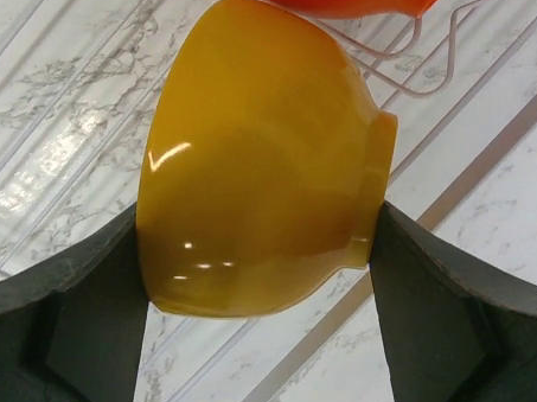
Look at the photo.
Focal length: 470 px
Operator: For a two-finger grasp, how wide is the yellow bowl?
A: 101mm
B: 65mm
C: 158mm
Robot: B
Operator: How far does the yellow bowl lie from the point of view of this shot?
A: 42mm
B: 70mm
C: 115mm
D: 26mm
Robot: C
